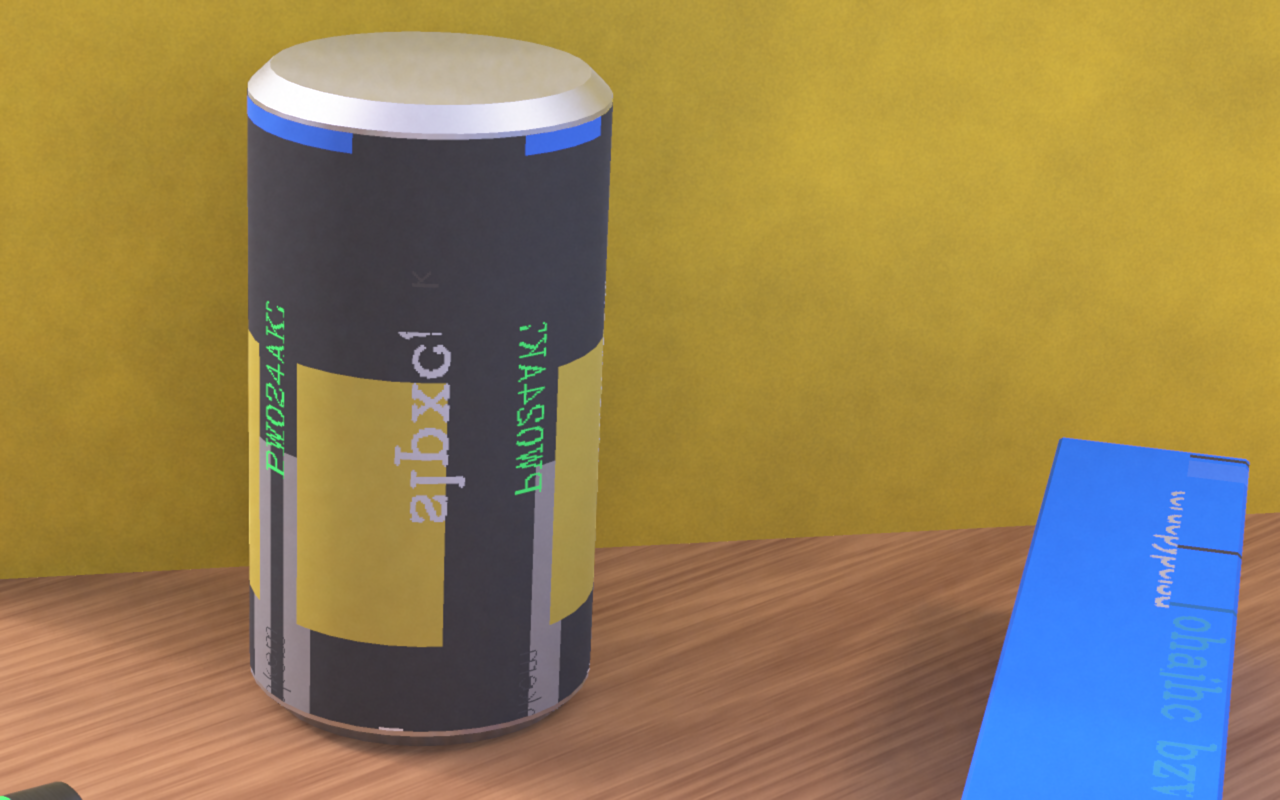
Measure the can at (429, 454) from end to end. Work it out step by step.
True size ≈ 13.3 cm
Opposite edges: (429, 32), (429, 745)
Apparent size = 745 − 32 = 713 px
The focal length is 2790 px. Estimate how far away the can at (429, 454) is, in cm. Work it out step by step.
Distance from the camera = focal length × true size / apparent size = 2790 × 13.3 / 713 = 52.0 cm
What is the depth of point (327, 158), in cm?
48.1
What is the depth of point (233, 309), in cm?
57.4
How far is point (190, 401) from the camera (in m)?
0.579
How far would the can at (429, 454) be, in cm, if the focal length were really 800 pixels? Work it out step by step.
Distance from the camera = focal length × true size / apparent size = 800 × 13.3 / 713 = 14.9 cm
